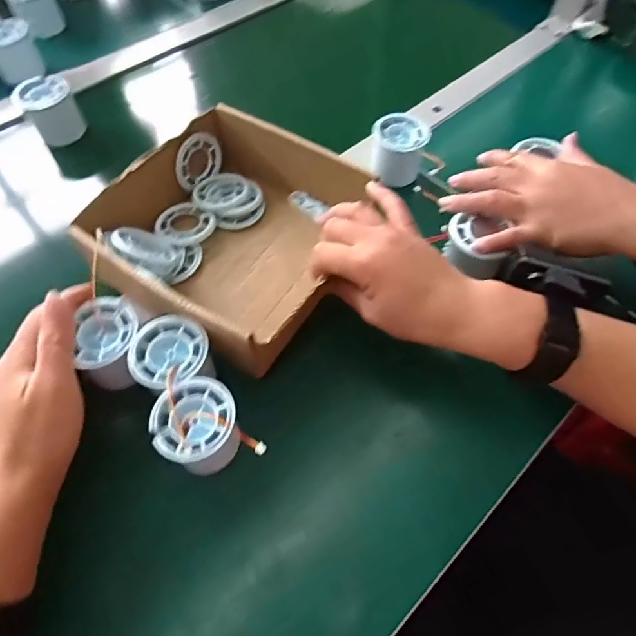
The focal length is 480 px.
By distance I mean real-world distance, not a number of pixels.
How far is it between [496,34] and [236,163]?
0.625 metres

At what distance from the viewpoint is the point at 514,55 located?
0.687 m

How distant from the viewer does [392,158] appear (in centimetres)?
47.3

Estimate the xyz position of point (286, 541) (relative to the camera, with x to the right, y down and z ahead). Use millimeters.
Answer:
(-27, 193, 418)

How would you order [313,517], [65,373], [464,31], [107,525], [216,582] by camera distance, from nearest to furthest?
1. [65,373]
2. [107,525]
3. [216,582]
4. [313,517]
5. [464,31]

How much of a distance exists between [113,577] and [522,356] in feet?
1.053

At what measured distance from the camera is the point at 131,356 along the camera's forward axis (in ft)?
1.131

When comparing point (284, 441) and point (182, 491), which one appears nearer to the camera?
point (182, 491)

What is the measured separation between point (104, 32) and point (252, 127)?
0.460 meters

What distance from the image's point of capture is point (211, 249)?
455 millimetres

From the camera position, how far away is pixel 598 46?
645 millimetres

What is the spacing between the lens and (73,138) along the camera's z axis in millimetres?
549

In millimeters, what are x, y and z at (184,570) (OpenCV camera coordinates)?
(-102, 194, 373)

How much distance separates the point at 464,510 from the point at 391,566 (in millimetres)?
82

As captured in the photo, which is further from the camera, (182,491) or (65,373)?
(182,491)

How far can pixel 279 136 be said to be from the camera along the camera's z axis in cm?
44.3

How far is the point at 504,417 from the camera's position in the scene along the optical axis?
0.427 metres

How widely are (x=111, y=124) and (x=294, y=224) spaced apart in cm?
84.2

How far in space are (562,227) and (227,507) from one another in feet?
1.185

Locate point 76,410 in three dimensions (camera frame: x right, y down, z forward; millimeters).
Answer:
(-158, 60, 317)

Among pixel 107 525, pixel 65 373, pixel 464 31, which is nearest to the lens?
pixel 65 373

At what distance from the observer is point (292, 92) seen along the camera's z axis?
1066 mm
